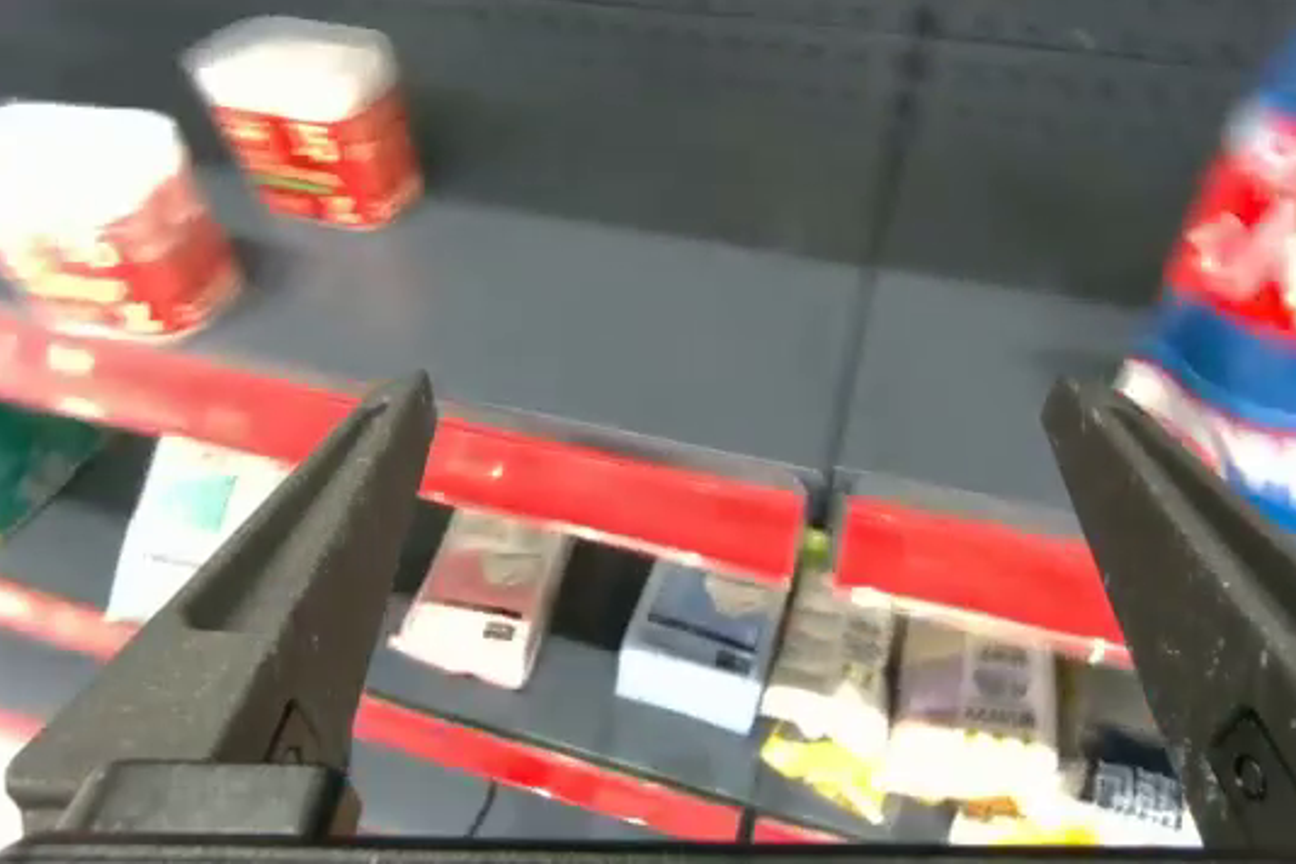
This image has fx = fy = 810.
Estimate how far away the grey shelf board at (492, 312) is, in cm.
39.4
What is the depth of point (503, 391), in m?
0.336
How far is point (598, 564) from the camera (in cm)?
74.2
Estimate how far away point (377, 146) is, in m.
0.397
